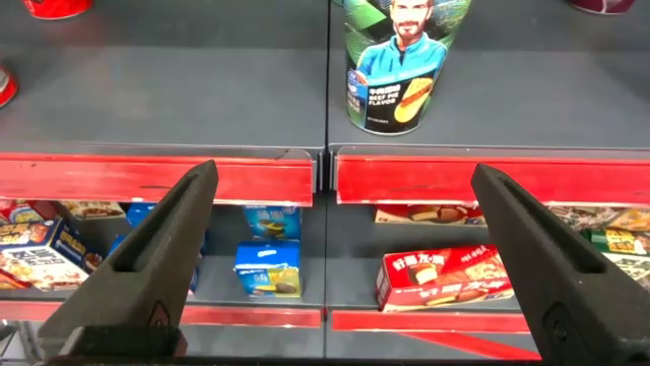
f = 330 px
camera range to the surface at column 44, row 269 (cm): 53
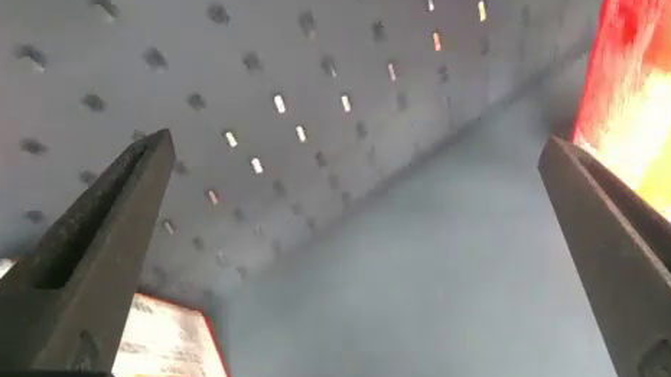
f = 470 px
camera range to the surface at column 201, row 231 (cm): 23
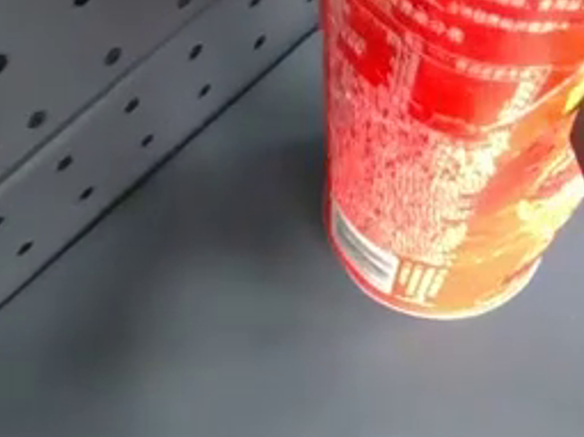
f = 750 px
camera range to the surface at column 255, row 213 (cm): 24
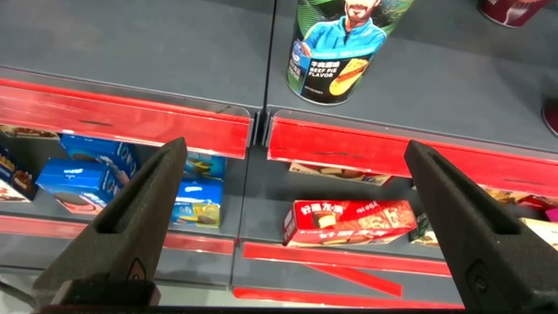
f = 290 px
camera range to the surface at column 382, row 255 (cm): 61
